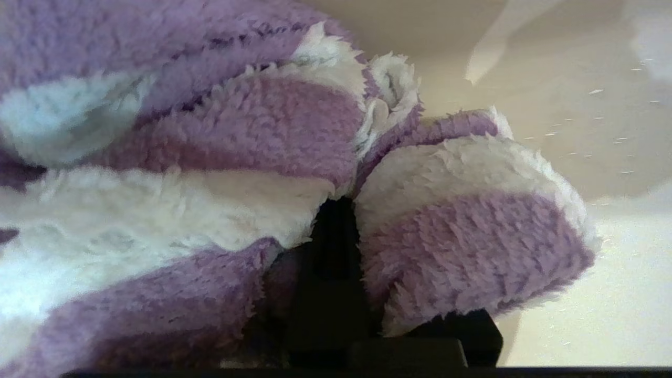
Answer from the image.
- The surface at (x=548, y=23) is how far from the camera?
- Around 13.6cm.
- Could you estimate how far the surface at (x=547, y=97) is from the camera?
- Around 14.6cm.
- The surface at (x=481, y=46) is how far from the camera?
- Around 14.0cm.
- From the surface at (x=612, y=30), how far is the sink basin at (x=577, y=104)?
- Around 2.9cm.
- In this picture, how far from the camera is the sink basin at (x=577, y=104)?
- Around 14.5cm.
